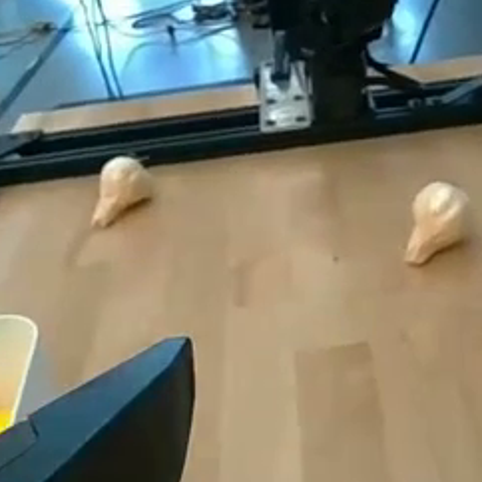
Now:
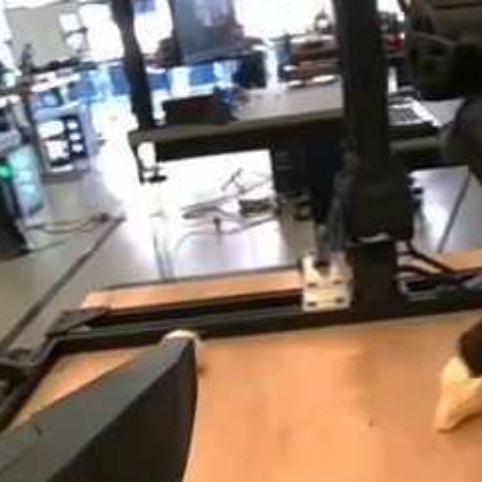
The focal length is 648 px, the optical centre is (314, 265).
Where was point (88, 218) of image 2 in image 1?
[30, 28]
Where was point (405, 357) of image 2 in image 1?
[372, 182]
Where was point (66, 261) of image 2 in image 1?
[10, 78]
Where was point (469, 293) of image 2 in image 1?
[444, 109]
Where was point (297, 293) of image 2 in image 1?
[254, 111]
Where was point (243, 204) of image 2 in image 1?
[198, 10]
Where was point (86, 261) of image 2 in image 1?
[32, 78]
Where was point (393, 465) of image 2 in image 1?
[359, 303]
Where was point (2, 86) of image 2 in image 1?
out of view
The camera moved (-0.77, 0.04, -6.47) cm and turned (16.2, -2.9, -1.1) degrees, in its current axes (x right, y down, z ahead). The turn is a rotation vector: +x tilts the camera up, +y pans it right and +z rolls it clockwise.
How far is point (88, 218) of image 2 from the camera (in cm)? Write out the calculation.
Match in image 1: (30, 28)
Lens distortion: small
Corrected for the turn = (30, 28) rotated by (-16.2, 2.9, 1.1) degrees = (86, 219)
Disparity in x = 86 - 88 = -2 px, too small to triangulate
Depth ≈ 445.8 cm
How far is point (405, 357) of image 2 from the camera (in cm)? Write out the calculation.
Match in image 1: (372, 182)
Lens distortion: small
Corrected for the turn = (372, 182) rotated by (-16.2, 2.9, 1.1) degrees = (406, 368)
Disparity in y = 368 - 357 = 11 px
Pixels from centre = 368 - 265 = 103 px
Depth = (focal length · move down - pixels from centre · move ahead) / disparity = (648 · 0.04 - 103 · (-6.47)) / 11 = (25.92 - (-666.41)) / 11 = 692.33 / 11 = 62.9 cm
